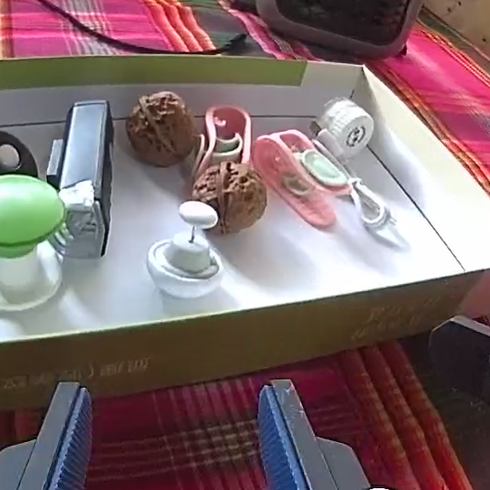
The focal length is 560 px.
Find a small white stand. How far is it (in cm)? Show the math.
Position in the image: (181, 266)
Endpoints: (147, 255), (211, 247)
Size in pixels = sqrt((211 - 147)^2 + (255 - 247)^2) = 64 px
Actual size ≈ 2.2 cm
Distance from the camera = focal length * actual size / size in pixels = 560 * 2.2 / 64 = 19.2 cm
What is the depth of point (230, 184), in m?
0.203
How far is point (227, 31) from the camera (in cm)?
36.7
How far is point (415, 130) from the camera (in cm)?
24.7
